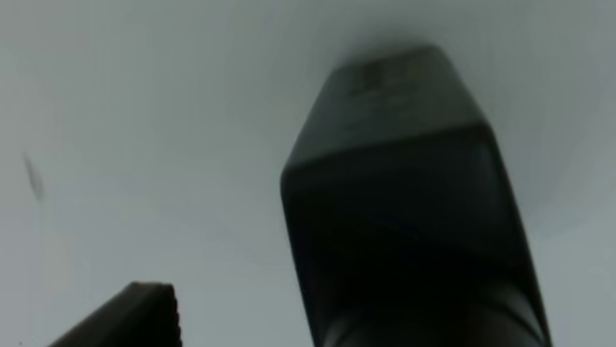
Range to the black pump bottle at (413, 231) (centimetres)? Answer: 12 cm.
